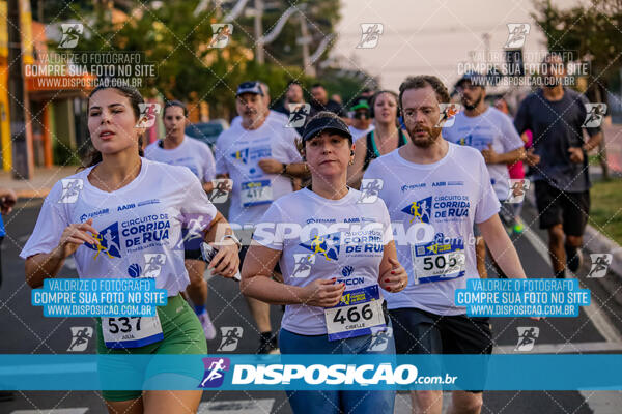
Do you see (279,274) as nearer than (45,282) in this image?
No

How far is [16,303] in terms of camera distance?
30.5ft

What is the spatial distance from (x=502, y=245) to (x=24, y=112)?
21544 millimetres

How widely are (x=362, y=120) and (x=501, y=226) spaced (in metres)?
4.39

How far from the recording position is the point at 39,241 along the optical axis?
143 inches

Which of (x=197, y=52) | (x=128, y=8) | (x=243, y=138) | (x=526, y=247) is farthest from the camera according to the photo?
(x=128, y=8)

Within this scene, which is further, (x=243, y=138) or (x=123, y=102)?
(x=243, y=138)

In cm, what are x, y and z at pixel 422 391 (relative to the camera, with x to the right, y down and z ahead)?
(56, 94, 407)

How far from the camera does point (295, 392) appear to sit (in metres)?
3.63

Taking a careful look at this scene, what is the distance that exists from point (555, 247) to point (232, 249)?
18.5ft

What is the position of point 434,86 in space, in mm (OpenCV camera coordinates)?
(678, -661, 4395)

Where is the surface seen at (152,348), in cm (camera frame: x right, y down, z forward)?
(-72, 64, 364)

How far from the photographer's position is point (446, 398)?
5.47m

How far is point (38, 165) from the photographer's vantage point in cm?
3581

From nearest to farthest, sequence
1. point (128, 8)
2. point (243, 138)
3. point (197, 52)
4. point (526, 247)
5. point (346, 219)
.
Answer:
point (346, 219) < point (243, 138) < point (526, 247) < point (197, 52) < point (128, 8)

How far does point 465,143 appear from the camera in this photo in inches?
317

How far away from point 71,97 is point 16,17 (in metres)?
12.5

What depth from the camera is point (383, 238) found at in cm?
380

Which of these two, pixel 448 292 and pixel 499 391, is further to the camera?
pixel 499 391

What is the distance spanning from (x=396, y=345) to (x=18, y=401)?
3033 mm

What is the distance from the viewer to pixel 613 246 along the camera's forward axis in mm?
10141

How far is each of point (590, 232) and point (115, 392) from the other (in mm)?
9825

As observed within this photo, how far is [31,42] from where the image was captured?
30.9m
